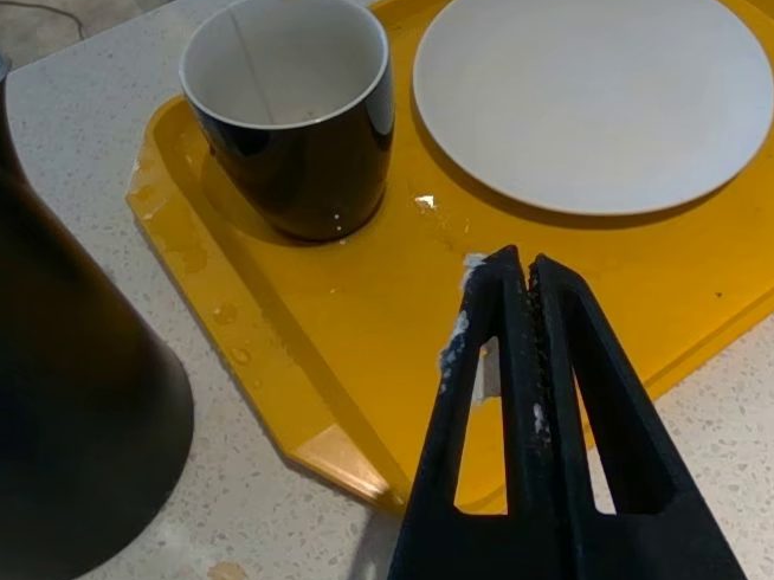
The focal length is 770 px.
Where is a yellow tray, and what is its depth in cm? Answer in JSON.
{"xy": [329, 315], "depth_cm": 37.8}
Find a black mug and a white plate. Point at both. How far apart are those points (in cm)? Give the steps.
Black mug: pixel (288, 55), depth ≈ 37.3 cm
White plate: pixel (592, 78), depth ≈ 45.3 cm
Difference across the image ≈ 16.3 cm
Depth difference = 45.3 − 37.3 = 8.0 cm
Total distance = √(difference across the image² + depth difference²) = √(16.3² + 8.0²) = 18.2 cm
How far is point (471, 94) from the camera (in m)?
0.44
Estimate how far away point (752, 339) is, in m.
0.37
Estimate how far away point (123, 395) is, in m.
0.29
